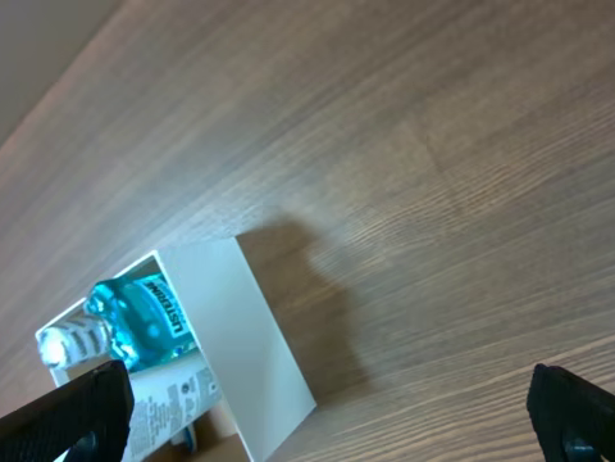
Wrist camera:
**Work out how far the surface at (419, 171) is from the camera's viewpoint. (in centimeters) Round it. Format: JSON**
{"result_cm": 34}

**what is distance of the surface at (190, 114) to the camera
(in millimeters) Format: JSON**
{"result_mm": 440}

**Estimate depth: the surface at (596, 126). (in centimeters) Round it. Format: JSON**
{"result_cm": 28}

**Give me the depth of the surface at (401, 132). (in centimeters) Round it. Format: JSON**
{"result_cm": 34}

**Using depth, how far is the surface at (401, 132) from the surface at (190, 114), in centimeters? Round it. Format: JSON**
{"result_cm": 23}

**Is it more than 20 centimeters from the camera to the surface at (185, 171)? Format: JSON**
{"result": true}

